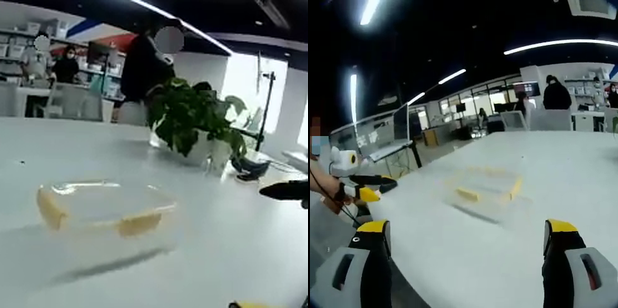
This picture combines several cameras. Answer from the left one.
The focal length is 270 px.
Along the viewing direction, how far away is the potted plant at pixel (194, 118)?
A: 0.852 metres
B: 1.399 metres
A: 0.852 metres
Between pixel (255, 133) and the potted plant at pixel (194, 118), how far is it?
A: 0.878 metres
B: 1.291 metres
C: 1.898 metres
C: 1.898 metres
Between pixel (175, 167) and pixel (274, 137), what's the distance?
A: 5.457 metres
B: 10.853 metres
A: 5.457 metres
